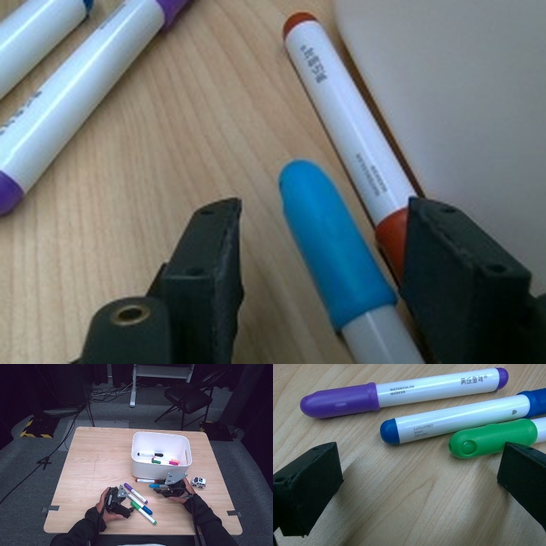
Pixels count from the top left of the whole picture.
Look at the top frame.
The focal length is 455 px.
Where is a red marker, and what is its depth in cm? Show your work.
Location: (342, 125)
Edge pixels: (337, 151), (381, 131)
Size in pixels = √((381 - 337)² + (151 - 131)²) = 48 px
Physical size ≈ 1.5 cm
Depth = focal length × physical size / size in pixels = 455 × 1.5 / 48 = 14.2 cm
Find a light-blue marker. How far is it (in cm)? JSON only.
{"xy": [332, 244], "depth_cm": 11.5}
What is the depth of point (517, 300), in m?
0.068
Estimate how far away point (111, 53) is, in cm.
14.0
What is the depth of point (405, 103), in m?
0.132
